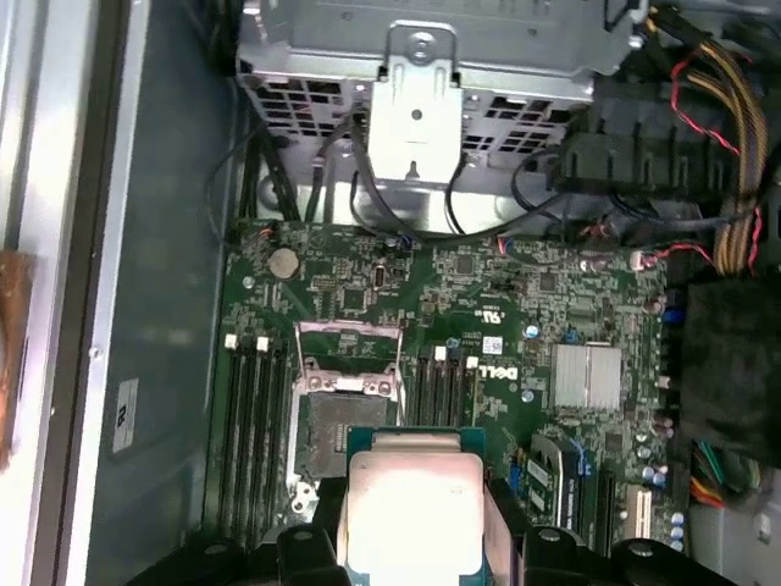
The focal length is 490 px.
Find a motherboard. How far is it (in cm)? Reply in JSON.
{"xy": [521, 341], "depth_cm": 33.1}
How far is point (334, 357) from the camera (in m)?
0.327
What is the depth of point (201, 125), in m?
0.272
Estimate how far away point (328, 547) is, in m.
0.101
